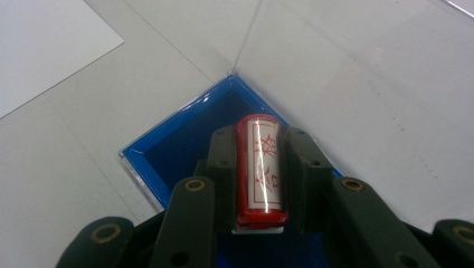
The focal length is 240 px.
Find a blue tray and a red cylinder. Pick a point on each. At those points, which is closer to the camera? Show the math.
Blue tray: pixel (162, 156), depth: about 13.3 cm
Red cylinder: pixel (261, 206), depth: about 8.7 cm
Compare the depths: 8.7 < 13.3
Closer: red cylinder
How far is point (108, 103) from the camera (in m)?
0.163
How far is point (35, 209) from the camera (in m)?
0.134
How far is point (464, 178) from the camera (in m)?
0.153
